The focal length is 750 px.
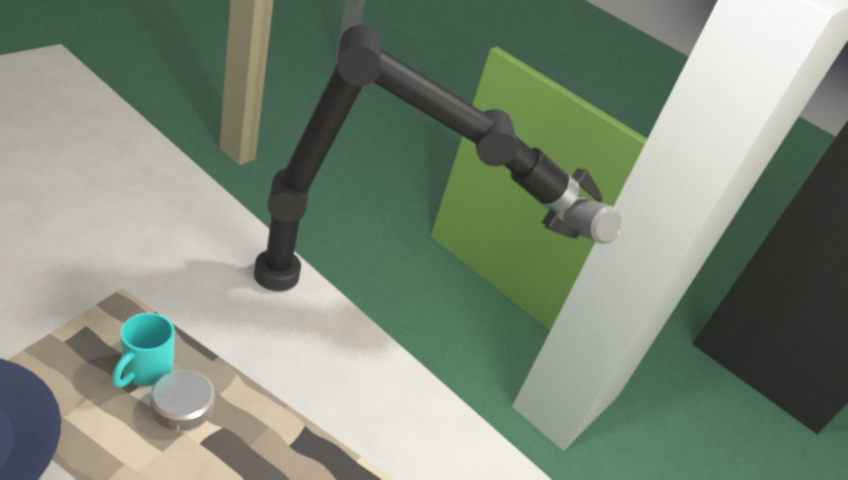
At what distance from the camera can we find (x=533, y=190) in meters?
1.148

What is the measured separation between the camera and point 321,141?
109.5 centimetres

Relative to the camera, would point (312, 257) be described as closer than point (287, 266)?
No

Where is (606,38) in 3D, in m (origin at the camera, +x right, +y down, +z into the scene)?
(1.184, -1.308, 4.866)

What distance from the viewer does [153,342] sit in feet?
3.643

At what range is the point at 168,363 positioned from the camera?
1.072m

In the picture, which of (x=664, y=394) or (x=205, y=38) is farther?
(x=205, y=38)

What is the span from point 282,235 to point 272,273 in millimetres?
81

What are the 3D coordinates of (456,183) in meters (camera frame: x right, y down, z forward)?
(0.117, -0.204, 2.702)

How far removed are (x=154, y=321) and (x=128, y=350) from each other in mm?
65

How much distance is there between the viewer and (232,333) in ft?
3.878

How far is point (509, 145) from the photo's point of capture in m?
1.082

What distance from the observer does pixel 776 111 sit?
1544mm

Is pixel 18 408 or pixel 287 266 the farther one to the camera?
pixel 287 266

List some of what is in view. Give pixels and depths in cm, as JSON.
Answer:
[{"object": "can", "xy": [182, 400], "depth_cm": 102.8}]

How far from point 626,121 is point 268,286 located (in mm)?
3169

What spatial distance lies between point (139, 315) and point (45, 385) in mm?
149

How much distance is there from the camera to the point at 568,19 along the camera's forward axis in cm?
496.0
